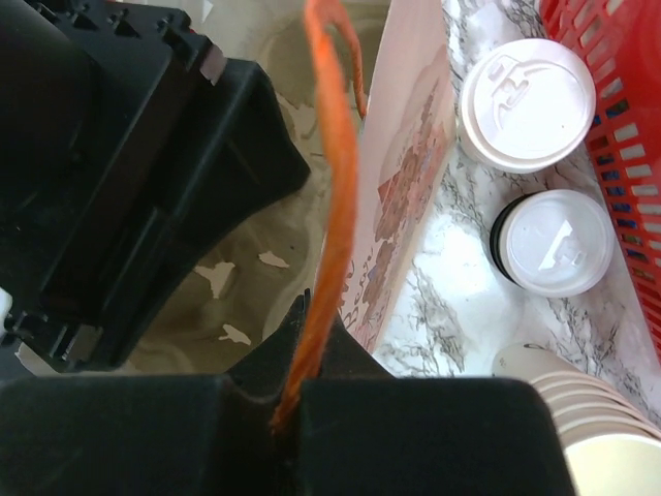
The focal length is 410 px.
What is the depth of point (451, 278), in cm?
41.0
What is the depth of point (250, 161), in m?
0.15
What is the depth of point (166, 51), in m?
0.10
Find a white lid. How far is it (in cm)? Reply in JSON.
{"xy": [556, 237], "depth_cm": 35.5}
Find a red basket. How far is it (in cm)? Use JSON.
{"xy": [614, 35], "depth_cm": 26.2}
